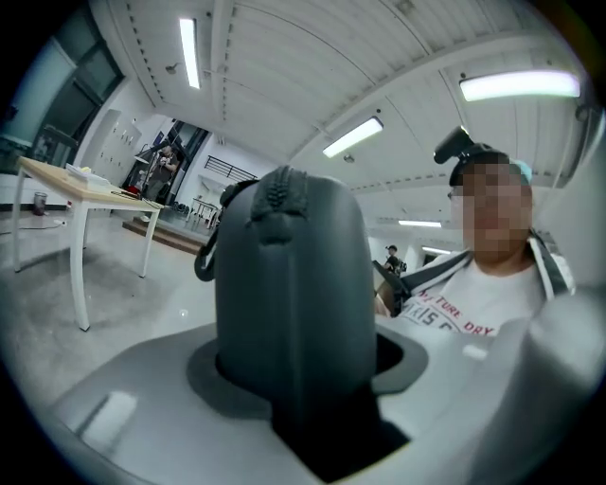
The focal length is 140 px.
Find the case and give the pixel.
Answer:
(290, 283)

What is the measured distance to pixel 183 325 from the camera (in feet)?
2.355

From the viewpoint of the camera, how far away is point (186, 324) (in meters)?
0.736
